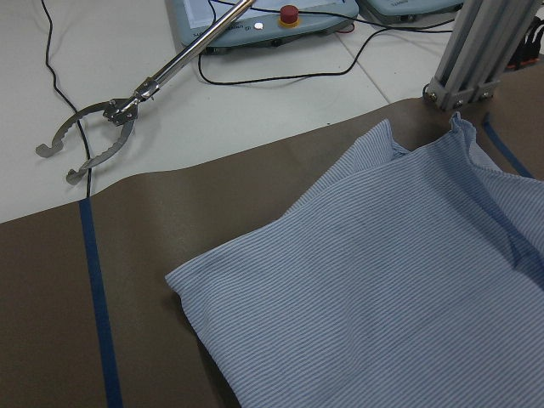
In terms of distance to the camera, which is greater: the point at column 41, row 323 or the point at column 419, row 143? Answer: The point at column 419, row 143
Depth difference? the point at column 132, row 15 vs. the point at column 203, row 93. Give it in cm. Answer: 10.8 cm
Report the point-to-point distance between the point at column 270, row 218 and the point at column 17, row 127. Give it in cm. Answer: 43.3 cm
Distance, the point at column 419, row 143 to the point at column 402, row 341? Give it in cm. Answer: 20.2 cm
